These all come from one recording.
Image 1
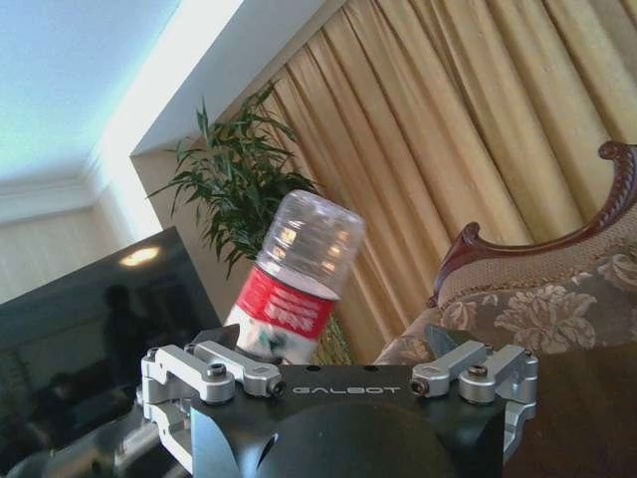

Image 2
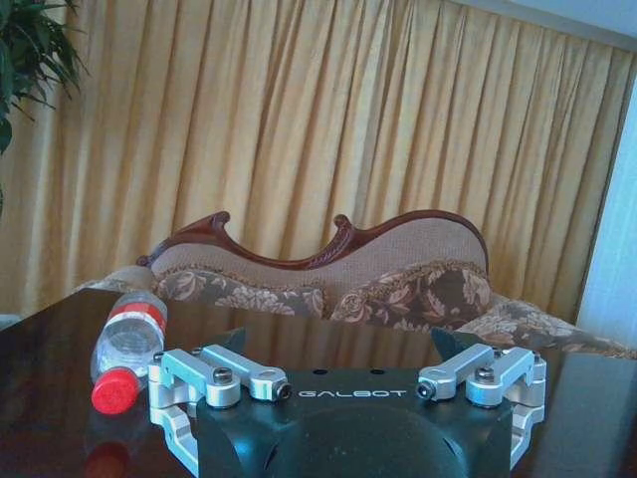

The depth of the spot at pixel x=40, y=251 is 2.15 m.
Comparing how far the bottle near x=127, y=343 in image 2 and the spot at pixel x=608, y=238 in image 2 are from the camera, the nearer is the bottle near x=127, y=343 in image 2.
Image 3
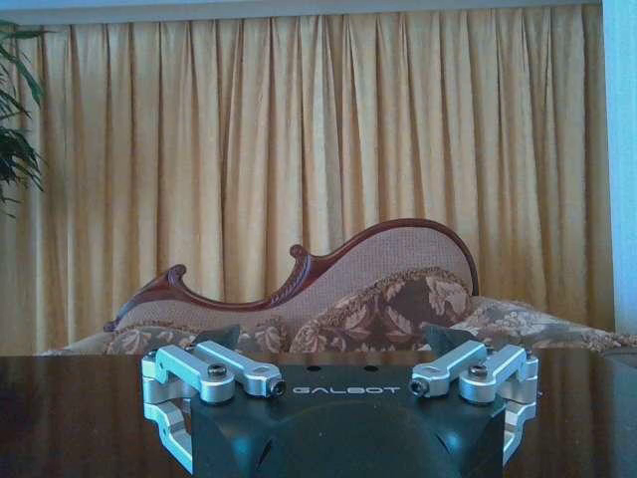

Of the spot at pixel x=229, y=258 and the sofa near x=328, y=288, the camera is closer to the sofa near x=328, y=288.
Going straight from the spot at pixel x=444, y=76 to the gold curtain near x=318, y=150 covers 0.88 m.
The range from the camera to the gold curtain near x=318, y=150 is 2.28 m.
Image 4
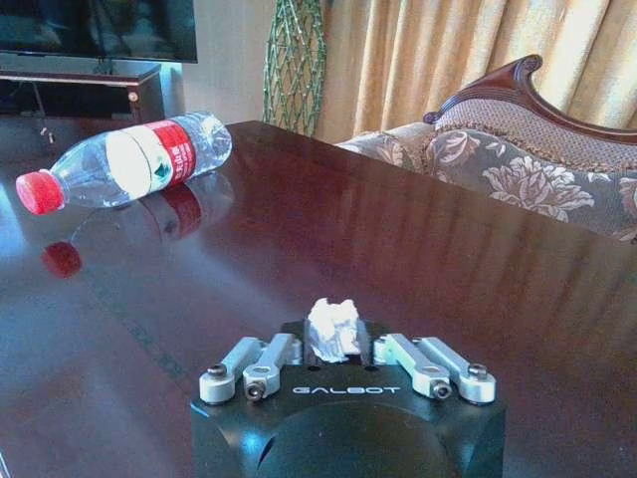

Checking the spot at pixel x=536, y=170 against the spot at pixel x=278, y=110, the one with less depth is the spot at pixel x=536, y=170.
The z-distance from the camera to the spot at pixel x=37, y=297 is 0.25 m.
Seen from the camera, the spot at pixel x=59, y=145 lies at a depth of 2.04 m.
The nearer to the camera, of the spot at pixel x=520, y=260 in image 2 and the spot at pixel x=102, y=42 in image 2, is the spot at pixel x=102, y=42 in image 2.
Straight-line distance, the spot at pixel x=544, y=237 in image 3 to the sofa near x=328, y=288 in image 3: 1.43 m.
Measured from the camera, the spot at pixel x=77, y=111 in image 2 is 2.11 m away.
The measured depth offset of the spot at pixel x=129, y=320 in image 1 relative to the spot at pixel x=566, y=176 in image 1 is 0.42 m.
